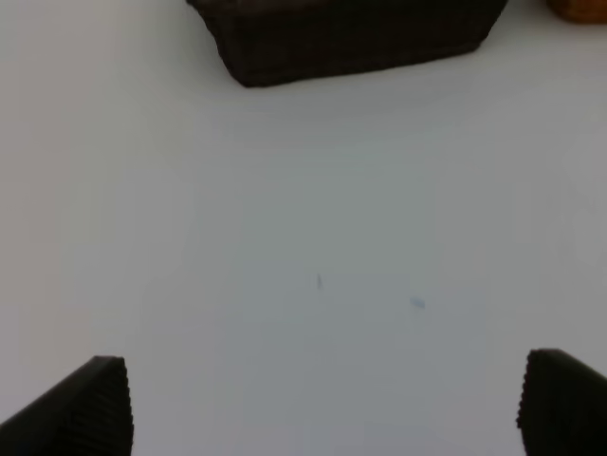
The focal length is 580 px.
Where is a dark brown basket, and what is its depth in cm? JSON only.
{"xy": [270, 45], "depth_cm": 43.9}
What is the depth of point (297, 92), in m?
0.48
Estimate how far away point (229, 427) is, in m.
0.34
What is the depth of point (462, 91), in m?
0.48
